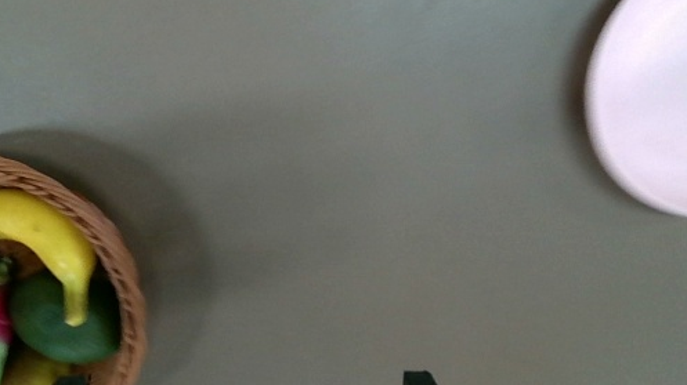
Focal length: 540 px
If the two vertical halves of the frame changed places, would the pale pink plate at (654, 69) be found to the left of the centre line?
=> Yes.
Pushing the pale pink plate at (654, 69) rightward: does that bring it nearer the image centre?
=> No.
